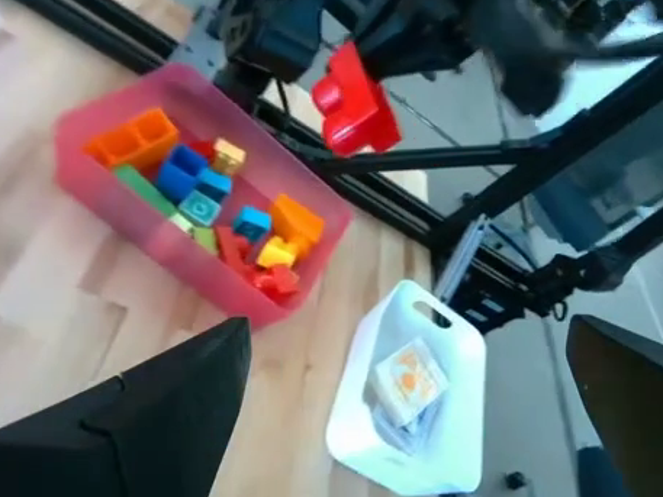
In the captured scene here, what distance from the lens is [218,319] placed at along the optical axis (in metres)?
0.459

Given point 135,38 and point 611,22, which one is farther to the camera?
point 135,38

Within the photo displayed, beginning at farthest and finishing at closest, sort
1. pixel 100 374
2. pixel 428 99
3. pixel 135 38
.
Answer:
pixel 428 99
pixel 135 38
pixel 100 374

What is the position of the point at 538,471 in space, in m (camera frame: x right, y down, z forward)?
(0.843, 0.909, 1.827)

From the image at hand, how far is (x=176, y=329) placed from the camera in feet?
1.410

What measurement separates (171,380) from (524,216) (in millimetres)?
3110

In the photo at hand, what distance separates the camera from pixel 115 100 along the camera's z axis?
0.452 metres

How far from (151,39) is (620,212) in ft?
7.852

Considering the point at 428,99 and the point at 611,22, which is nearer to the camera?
the point at 611,22

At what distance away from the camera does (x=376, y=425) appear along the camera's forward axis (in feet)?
1.558

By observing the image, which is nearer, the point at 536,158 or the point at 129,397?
the point at 129,397

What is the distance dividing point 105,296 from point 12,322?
67 mm

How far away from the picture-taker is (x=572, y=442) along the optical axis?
6.742 ft

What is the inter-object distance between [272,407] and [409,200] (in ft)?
1.330

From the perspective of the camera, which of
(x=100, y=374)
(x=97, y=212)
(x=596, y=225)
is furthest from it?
(x=596, y=225)

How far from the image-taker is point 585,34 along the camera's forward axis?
0.214 metres

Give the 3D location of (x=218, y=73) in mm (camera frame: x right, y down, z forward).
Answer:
(-130, -204, 559)

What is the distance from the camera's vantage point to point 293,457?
16.85 inches

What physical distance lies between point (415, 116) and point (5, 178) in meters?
2.672

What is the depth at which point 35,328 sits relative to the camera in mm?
368

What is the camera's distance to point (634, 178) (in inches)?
86.74

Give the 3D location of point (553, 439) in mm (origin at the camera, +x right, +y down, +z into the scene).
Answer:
(982, 848, 1986)

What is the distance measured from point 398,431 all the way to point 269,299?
19.9cm
